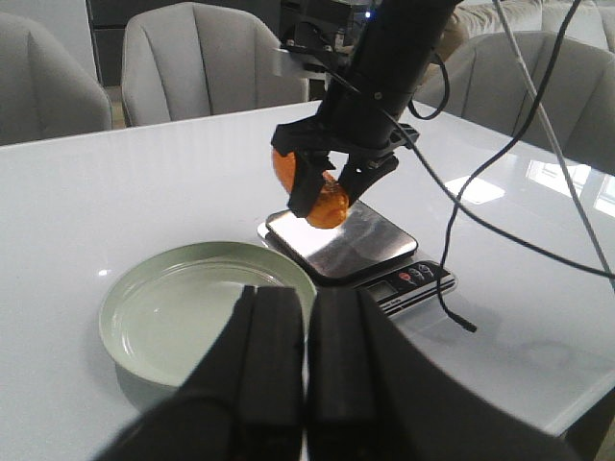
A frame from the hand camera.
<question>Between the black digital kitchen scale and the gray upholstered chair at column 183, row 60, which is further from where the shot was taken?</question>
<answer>the gray upholstered chair</answer>
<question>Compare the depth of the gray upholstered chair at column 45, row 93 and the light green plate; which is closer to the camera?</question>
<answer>the light green plate</answer>
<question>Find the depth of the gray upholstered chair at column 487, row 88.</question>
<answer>1149 millimetres</answer>
